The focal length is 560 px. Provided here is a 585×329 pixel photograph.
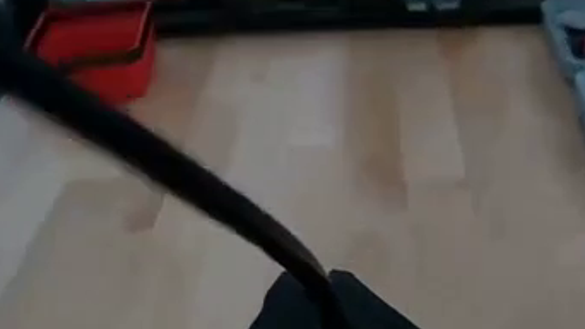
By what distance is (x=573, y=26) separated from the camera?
19.53 inches

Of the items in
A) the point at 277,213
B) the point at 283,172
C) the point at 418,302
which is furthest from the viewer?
the point at 283,172

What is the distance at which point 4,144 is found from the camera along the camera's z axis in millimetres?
464

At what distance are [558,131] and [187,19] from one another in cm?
36.1

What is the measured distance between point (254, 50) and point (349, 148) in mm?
179

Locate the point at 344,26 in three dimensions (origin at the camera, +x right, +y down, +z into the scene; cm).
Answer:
(5.1, -13.5, 56.2)

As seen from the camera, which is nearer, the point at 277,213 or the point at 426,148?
the point at 277,213

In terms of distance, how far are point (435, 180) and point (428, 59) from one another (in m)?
0.164

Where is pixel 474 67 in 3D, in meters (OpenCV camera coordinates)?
(0.157, -0.083, 0.496)

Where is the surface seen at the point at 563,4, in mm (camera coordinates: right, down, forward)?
(247, -145, 528)

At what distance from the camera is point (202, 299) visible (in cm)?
32.4

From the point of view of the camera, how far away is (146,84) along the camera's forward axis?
50.6 centimetres

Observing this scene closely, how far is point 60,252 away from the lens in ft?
1.184

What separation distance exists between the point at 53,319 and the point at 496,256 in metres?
0.267

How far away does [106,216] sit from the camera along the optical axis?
38.6cm

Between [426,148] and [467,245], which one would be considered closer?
[467,245]

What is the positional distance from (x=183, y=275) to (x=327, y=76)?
24.2cm

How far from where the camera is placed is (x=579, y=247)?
0.334 metres

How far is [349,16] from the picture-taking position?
21.91 inches

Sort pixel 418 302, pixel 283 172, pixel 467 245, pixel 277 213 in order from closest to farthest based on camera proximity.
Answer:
pixel 418 302
pixel 467 245
pixel 277 213
pixel 283 172

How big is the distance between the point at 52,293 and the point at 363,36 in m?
0.372

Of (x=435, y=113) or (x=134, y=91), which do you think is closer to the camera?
(x=435, y=113)

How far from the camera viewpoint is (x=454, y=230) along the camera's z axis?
1.156ft
